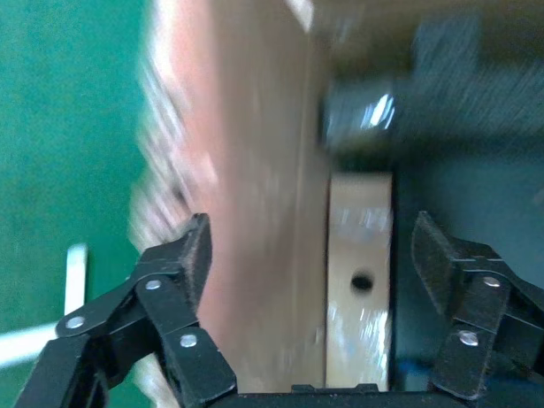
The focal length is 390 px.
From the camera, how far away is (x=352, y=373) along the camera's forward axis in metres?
0.329

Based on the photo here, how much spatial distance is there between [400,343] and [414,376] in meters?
0.029

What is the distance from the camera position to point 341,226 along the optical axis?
33.8cm

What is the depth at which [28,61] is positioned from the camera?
1.353 ft

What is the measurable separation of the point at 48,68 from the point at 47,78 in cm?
1.1

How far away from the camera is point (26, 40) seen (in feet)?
1.363

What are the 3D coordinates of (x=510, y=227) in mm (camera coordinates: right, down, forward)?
(192, 19, 300)

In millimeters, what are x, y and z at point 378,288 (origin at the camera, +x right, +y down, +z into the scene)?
(92, 74, 327)

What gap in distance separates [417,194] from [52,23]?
0.413m

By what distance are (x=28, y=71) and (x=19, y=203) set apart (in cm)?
13.9

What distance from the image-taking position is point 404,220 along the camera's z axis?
328 millimetres

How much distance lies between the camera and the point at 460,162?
1.030ft

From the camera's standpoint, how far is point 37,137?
1.319 ft

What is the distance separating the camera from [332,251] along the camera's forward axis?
1.115 ft

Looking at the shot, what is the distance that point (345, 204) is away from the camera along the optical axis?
338 millimetres

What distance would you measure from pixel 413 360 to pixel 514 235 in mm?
133

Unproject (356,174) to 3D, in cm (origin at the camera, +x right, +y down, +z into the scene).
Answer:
(7.5, -2.5, 33.7)

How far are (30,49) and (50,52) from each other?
20 mm
